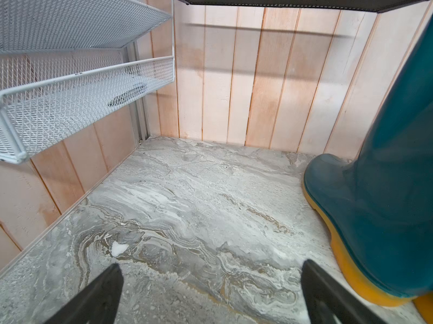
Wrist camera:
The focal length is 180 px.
Q: In the picture from the camera on the wrist, what's the up/down difference between the outermost teal boot seen at <406, 168> and the gripper's direction line?
A: 1.6 cm up
Q: Before grasping the outermost teal boot seen at <406, 168>, does the gripper need to go left?
A: No
Q: i need the depth for the outermost teal boot seen at <406, 168>
A: About 15.6 cm
